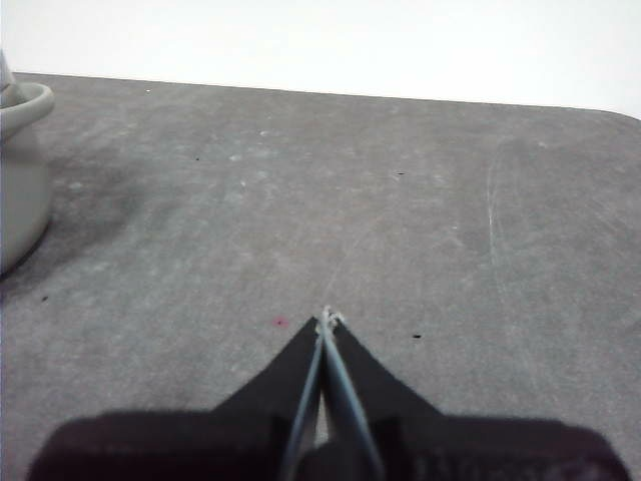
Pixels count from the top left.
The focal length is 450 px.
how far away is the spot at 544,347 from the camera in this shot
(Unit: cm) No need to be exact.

about 29 cm

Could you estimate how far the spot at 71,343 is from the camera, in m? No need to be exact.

about 0.28 m

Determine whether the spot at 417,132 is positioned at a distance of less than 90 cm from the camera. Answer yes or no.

yes

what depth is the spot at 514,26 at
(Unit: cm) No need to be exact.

about 65 cm

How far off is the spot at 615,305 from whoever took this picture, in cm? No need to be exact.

about 33 cm

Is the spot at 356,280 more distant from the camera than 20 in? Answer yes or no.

no

